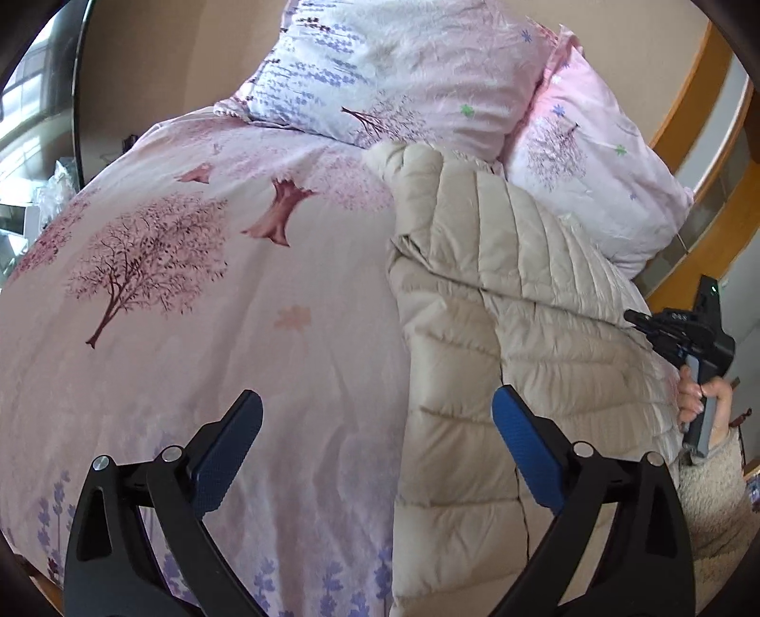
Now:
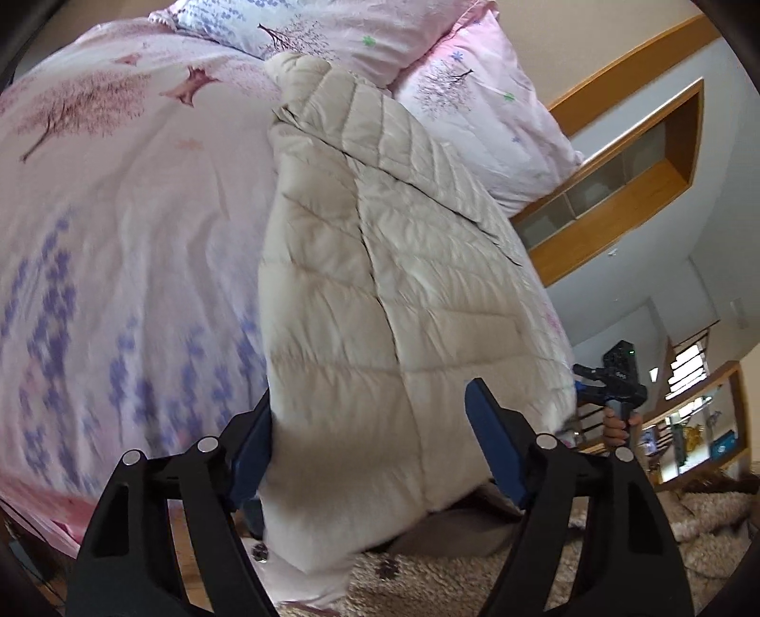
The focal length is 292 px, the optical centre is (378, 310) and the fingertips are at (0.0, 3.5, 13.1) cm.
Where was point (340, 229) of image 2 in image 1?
[484, 423]
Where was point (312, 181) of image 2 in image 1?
[452, 375]
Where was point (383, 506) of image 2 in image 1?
out of view
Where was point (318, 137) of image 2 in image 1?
[451, 280]
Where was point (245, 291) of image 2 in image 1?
[383, 519]
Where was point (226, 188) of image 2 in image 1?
[350, 384]
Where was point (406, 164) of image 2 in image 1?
[548, 283]
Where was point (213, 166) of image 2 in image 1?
[327, 351]
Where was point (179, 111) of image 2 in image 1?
[272, 257]
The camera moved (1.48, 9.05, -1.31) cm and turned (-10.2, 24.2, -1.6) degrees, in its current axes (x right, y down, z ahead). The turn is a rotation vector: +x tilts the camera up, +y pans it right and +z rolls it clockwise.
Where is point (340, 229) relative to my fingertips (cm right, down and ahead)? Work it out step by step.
Match in image 1: (484, 423)
Lens distortion: too large to triangulate
Depth ≈ 18.3 cm
Right of the camera = (x − centre x) × depth / focal length = (340 − 378) × 18.3 / 292 = -2.4 cm
Down from the camera = (y − centre y) × depth / focal length = (229 − 310) × 18.3 / 292 = -5.1 cm
Offset = (right, down, depth) − fingertips = (-2.4, -5.1, 18.3) − (0.0, 3.5, 13.1) = (-2.4, -8.6, 5.2) cm
Would closing now pinch that exact spot? no
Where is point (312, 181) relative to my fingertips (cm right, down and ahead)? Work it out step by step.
Match in image 1: (452, 375)
Lens distortion: too large to triangulate
Depth ≈ 17.9 cm
Right of the camera ≈ -4.4 cm
Down from the camera ≈ -8.6 cm
Offset = (right, down, depth) − fingertips = (-4.4, -8.6, 17.9) − (0.0, 3.5, 13.1) = (-4.4, -12.1, 4.8) cm
Would closing now pinch that exact spot? no
